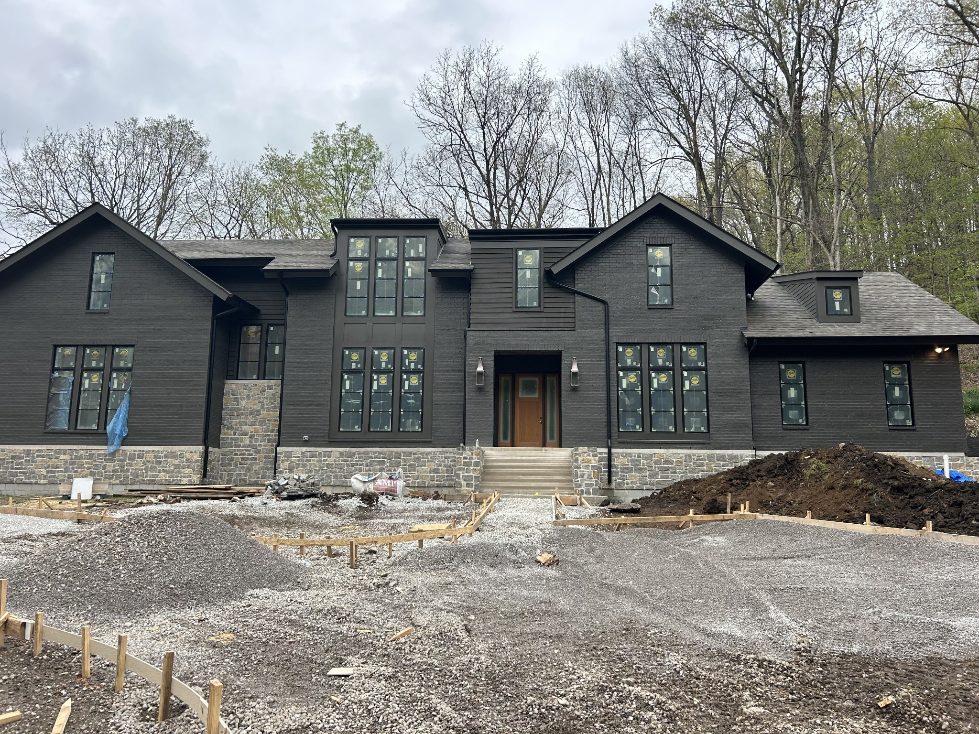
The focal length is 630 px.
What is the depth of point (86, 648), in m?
4.109
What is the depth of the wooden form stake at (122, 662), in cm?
389.8
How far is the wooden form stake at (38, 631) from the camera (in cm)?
449.6
